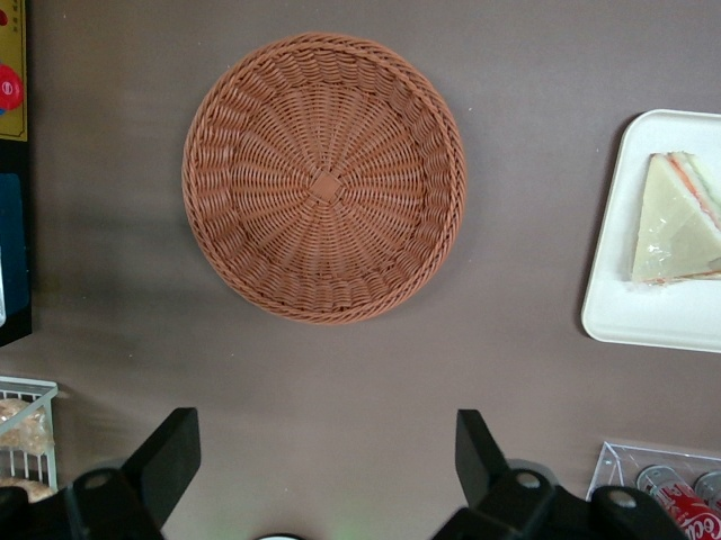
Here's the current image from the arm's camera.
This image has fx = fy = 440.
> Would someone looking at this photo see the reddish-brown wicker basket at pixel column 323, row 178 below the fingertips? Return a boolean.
false
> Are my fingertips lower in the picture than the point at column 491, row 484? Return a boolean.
false
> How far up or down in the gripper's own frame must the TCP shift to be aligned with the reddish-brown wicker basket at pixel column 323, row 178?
up: 10.5 centimetres
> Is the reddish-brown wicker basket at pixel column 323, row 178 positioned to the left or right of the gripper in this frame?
left
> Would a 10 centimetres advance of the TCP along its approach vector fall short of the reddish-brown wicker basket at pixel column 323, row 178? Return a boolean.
true
